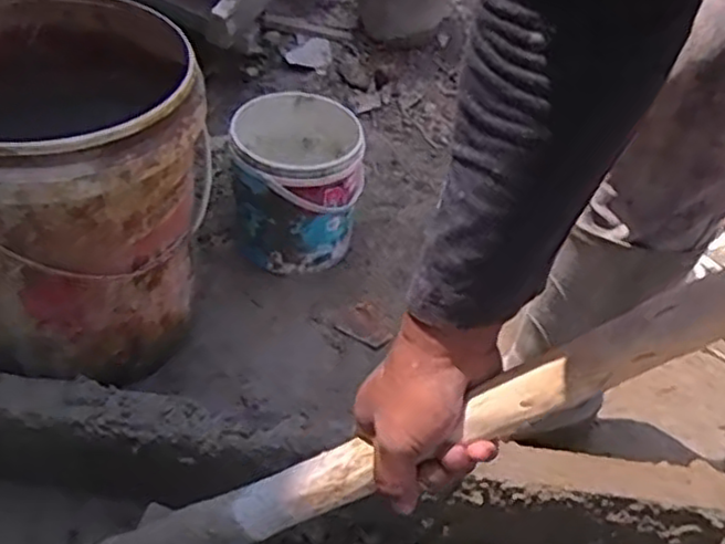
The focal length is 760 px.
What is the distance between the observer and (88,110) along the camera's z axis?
89.2cm

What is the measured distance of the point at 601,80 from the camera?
0.369m

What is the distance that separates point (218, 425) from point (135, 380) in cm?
23.2

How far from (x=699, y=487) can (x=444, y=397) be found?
15.59 inches

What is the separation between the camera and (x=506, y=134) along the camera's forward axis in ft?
1.246

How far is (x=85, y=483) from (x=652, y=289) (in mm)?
601

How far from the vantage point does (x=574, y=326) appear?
2.310ft

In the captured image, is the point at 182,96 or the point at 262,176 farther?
the point at 262,176

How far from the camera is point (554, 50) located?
353mm

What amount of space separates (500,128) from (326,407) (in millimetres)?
580

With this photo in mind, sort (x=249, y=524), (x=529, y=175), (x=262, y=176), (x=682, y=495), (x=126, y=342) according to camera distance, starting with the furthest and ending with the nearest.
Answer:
(x=262, y=176)
(x=126, y=342)
(x=682, y=495)
(x=249, y=524)
(x=529, y=175)

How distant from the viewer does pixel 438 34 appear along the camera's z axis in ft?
5.103

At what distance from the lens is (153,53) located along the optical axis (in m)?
0.904

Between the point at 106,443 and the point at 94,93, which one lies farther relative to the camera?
the point at 94,93

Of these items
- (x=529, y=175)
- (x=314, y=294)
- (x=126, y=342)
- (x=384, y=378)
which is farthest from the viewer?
(x=314, y=294)

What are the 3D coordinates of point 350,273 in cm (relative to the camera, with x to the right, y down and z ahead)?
(-1.7, 0.3, 109.5)

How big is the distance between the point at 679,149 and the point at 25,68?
69.5cm

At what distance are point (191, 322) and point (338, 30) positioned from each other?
0.809 metres

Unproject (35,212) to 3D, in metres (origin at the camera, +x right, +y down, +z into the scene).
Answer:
(-0.299, -0.054, 0.700)

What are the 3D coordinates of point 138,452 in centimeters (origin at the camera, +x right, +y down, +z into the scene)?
(-21.6, 17.4, 73.0)

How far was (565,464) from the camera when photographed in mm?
719

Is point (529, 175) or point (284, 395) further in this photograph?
point (284, 395)

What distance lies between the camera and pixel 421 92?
55.82 inches
